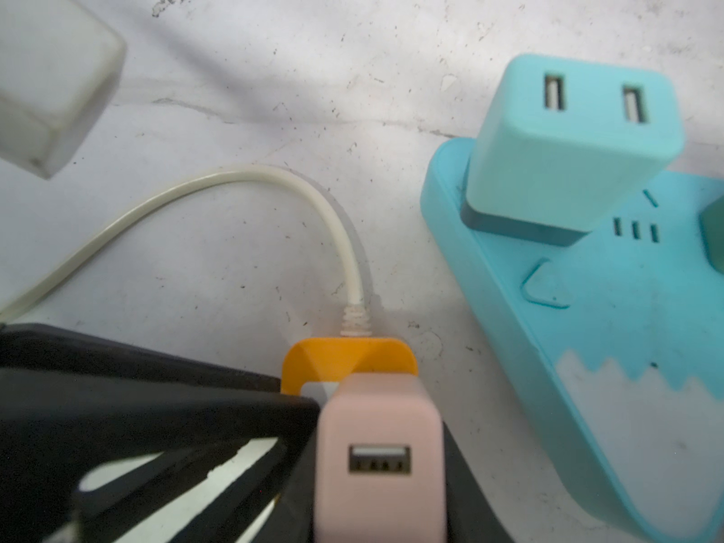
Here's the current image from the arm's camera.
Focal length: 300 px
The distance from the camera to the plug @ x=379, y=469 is 2.5 inches.
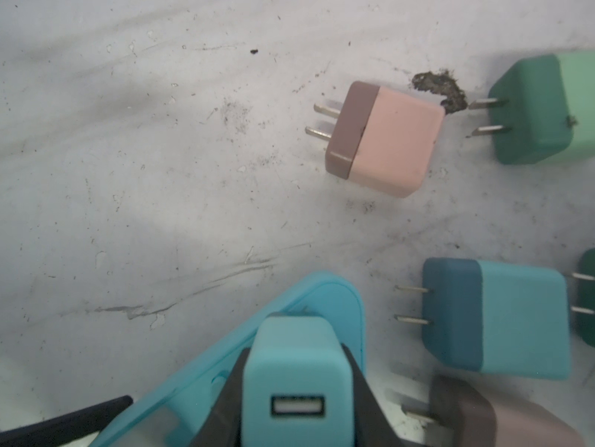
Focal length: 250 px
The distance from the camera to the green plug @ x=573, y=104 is 4.1 inches.
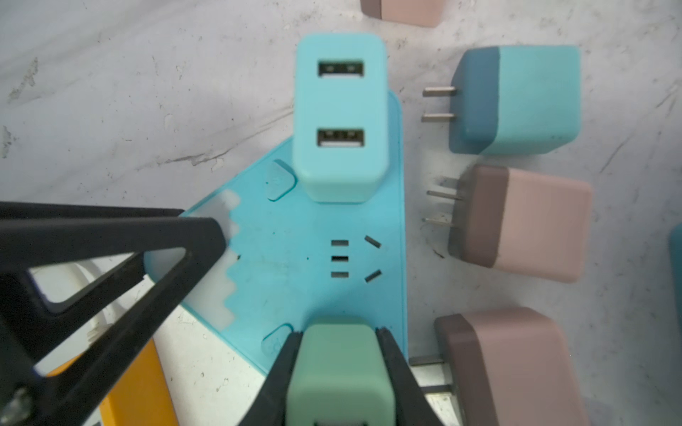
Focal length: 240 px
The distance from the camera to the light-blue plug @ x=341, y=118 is 2.6 inches.
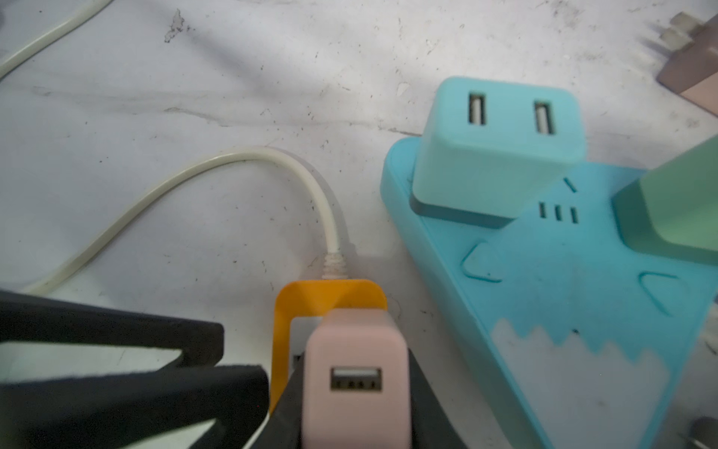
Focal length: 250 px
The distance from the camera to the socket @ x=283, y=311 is 4.3 inches.
